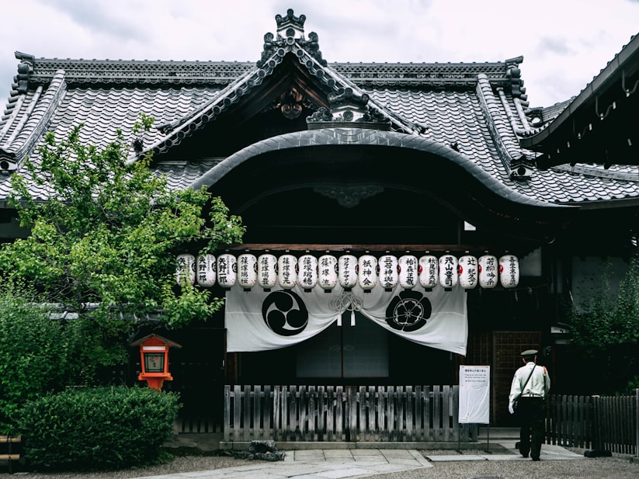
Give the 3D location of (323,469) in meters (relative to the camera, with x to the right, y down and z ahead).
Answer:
(0.06, 3.33, 10.16)

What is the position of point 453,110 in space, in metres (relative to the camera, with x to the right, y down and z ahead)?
(3.48, -3.34, 18.13)

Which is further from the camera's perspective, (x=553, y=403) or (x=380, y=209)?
(x=380, y=209)

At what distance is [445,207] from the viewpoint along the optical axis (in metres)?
13.2

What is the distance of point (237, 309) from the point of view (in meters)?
12.9

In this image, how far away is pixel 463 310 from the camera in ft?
42.0

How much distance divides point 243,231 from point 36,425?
4414 mm

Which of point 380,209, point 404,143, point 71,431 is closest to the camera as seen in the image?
point 71,431

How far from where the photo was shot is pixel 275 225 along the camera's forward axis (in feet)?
46.9

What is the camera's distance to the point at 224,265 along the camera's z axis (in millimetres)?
12364

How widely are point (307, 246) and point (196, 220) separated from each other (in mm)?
2154

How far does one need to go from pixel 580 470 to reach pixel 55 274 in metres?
7.99

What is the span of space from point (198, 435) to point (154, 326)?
8.31 feet

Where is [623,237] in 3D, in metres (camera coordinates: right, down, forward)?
(6.34, -0.05, 14.55)

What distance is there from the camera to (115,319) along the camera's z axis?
10504mm

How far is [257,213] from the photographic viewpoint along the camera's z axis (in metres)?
14.4

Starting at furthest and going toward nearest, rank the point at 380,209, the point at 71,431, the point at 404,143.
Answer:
the point at 380,209 → the point at 404,143 → the point at 71,431

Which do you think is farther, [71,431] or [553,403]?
[553,403]

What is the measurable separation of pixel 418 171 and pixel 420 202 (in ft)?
4.41

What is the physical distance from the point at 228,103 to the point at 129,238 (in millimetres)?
4787

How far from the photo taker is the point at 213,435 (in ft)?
43.6

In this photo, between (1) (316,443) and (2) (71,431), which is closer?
(2) (71,431)

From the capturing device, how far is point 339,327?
50.7 ft
